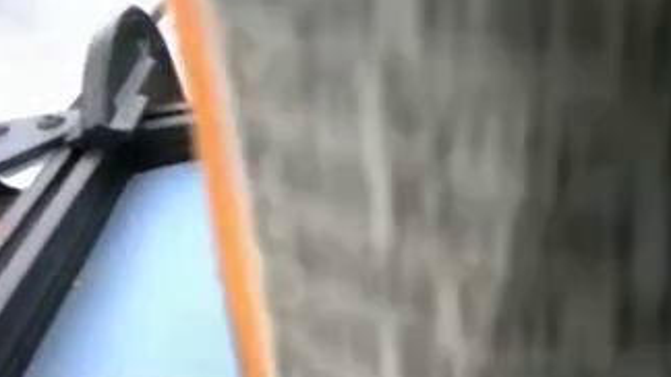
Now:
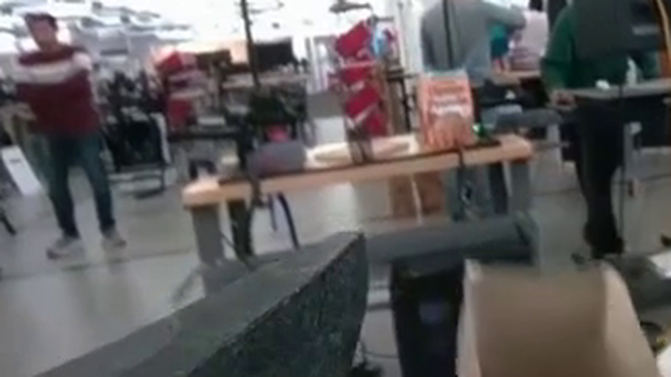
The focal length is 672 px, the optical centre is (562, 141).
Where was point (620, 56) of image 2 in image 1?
out of view
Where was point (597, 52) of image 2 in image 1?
out of view
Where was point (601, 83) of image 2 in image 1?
out of view
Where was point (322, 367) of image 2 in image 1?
on the gripper
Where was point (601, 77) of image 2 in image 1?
out of view
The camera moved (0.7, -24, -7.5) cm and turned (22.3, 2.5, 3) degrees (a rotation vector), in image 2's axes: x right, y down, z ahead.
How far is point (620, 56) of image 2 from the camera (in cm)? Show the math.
Match in image 1: out of view, so can't triangulate
Depth by eye ≈ 272.8 cm
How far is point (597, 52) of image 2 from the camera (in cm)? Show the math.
Match in image 1: out of view, so can't triangulate
Depth by eye ≈ 268.8 cm
